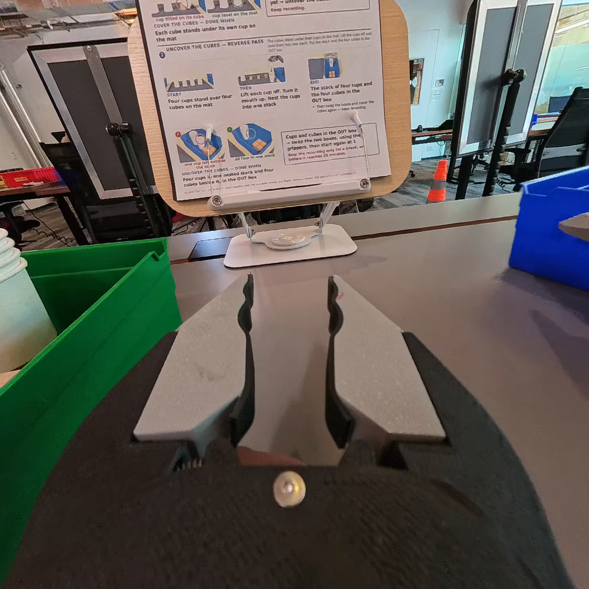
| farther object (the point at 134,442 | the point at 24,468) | the point at 24,468 |
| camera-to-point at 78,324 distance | 14.3 centimetres |
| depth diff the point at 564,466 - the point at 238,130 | -19.0 centimetres |
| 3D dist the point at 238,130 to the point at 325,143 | 11.1 centimetres |
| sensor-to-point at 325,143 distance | 35.7 centimetres |
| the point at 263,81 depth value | 33.9 centimetres |
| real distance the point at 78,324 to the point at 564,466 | 28.4 centimetres |
